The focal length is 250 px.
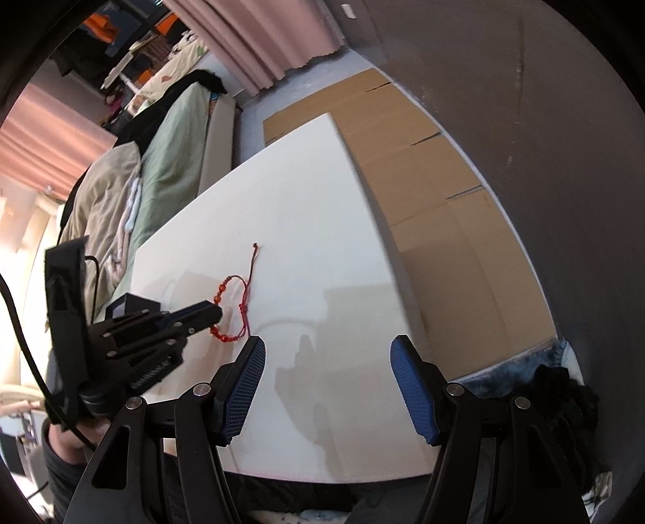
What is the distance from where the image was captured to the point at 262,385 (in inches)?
7.53

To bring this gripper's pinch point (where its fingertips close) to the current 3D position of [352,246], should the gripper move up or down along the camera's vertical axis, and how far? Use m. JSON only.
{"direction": "up", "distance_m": 0.060}

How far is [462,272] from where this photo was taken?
54.3 cm

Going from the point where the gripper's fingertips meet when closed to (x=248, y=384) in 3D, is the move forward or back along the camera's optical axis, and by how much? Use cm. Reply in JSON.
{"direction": "back", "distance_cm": 4.2}

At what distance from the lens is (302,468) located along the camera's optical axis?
15.1cm

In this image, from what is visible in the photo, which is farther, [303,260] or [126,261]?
[126,261]

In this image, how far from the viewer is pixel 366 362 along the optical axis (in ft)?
0.522

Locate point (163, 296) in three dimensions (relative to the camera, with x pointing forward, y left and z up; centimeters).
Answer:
(29.9, 23.0, -2.8)

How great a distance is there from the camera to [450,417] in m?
0.064

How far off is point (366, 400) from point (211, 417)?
0.376 ft

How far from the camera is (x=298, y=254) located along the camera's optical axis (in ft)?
0.693

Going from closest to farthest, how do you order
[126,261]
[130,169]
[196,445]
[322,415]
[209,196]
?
1. [196,445]
2. [322,415]
3. [209,196]
4. [126,261]
5. [130,169]

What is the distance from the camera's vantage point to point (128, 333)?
0.162m

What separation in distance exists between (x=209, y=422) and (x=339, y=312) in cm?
12.8

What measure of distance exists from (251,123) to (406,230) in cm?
116.3

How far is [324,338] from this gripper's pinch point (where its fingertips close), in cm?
5.0

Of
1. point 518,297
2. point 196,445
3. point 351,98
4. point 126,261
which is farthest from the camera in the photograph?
point 351,98

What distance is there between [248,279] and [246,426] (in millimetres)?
139

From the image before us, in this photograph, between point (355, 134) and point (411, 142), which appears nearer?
point (411, 142)

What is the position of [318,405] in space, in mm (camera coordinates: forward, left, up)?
(165, 5, -93)

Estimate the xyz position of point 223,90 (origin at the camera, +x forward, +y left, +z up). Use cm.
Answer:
(102.7, 58.5, 106.5)

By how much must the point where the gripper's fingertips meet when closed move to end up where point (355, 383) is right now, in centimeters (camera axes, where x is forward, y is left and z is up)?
(2.9, -1.9, -3.6)

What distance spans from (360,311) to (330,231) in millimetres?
72

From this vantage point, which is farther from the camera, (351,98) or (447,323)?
(351,98)

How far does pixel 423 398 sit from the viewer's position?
0.241ft

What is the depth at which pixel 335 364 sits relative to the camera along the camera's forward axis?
0.554ft

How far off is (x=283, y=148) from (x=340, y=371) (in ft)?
0.826
